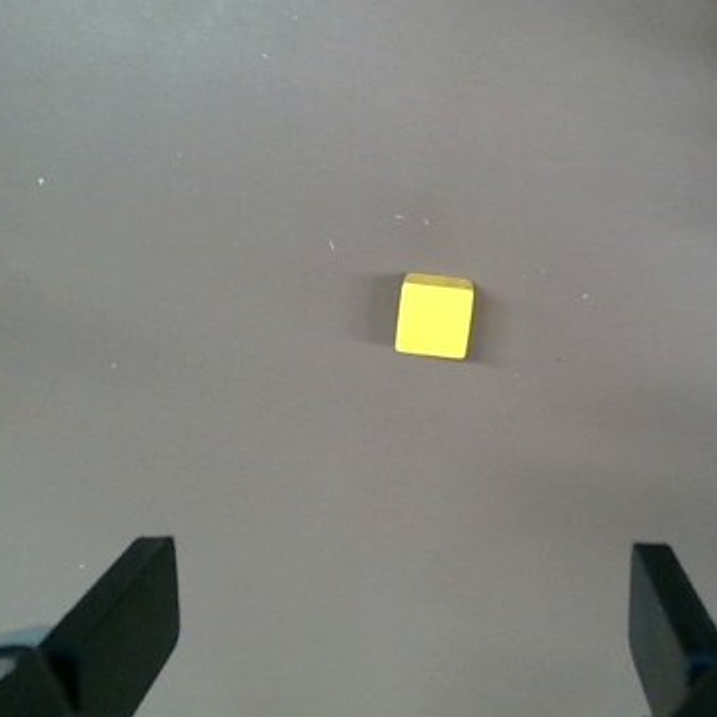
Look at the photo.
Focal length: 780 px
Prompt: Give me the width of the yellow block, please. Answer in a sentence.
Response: The yellow block has a width of 48 mm.

